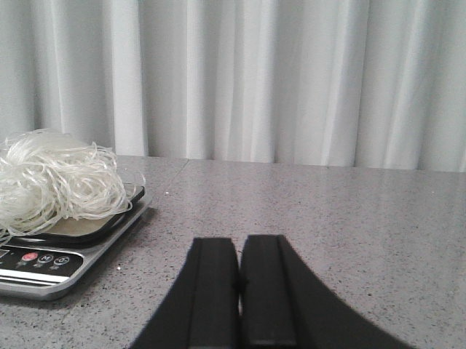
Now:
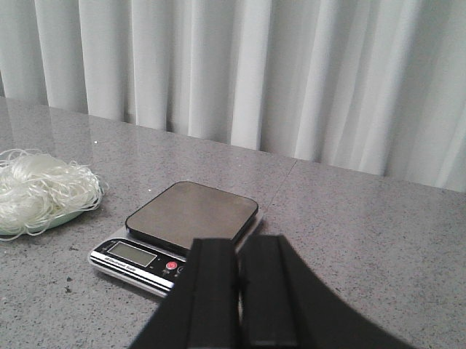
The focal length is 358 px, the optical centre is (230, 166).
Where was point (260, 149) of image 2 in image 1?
[149, 155]
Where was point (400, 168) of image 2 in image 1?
[287, 153]
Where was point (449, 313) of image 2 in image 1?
[352, 252]
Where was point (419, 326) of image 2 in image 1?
[326, 267]
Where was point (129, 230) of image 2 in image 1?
out of view
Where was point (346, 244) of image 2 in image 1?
[245, 215]
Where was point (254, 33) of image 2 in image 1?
[124, 31]
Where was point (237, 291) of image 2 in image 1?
on the gripper
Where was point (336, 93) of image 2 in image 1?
[216, 87]
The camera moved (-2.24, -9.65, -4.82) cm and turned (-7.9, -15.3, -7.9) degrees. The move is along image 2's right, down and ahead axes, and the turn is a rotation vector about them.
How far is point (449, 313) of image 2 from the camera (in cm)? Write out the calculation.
Match in image 1: (352, 252)
Lens distortion: small
With the camera's turn undone = (352, 252) rotated by (7.9, 15.3, 7.9) degrees = (455, 234)
Disparity in y = 234 − 313 = -79 px
Pixels from centre = 234 − 166 = 68 px
Depth = (focal length × move down − pixels from centre × move ahead) ÷ disparity = (358 × (-9.65) − 68 × (-4.82)) ÷ (-79) = (-3454.7 − (-327.76)) ÷ (-79) = -3126.94 ÷ (-79) = 39.6 cm
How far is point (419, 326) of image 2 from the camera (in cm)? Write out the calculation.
Match in image 1: (326, 267)
Lens distortion: small
With the camera's turn undone = (326, 267) rotated by (7.9, 15.3, 7.9) degrees = (420, 243)
Disparity in y = 243 − 326 = -83 px
Pixels from centre = 243 − 166 = 77 px
Depth = (focal length × move down − pixels from centre × move ahead) ÷ disparity = (358 × (-9.65) − 77 × (-4.82)) ÷ (-83) = (-3454.7 − (-371.14)) ÷ (-83) = -3083.56 ÷ (-83) = 37.2 cm
